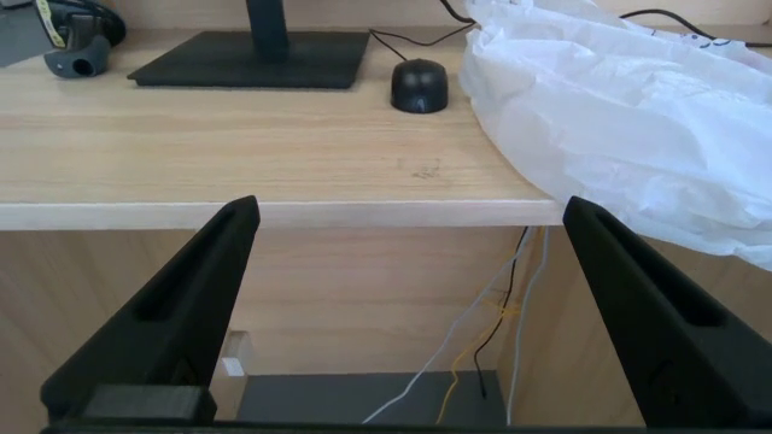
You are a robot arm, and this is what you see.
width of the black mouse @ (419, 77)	5 cm.
